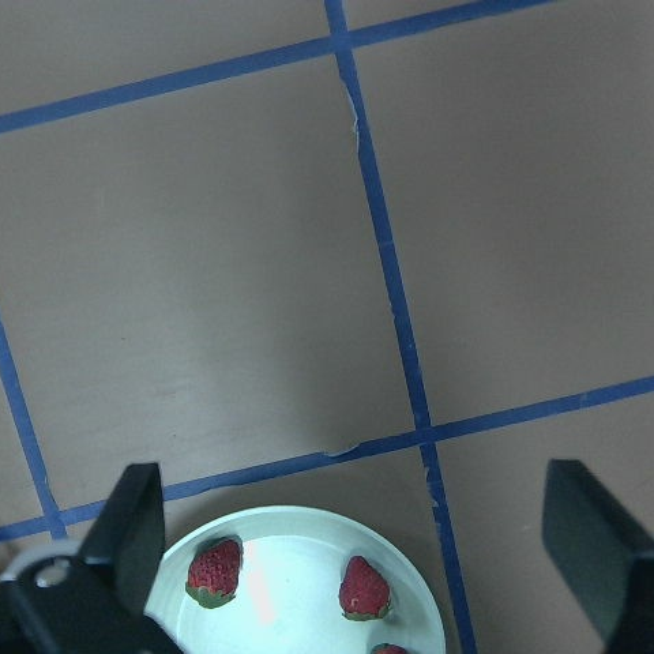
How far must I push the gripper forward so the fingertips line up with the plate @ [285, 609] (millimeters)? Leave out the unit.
208
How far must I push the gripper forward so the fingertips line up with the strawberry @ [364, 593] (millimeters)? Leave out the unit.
185
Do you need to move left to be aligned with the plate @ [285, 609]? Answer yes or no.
yes
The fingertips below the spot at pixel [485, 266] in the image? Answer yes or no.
yes
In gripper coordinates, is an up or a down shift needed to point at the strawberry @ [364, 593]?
down
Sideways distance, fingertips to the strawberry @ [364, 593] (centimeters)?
1.8 right
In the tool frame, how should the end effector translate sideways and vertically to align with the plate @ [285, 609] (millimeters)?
29 left / 188 down
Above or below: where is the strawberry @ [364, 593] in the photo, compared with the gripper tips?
below
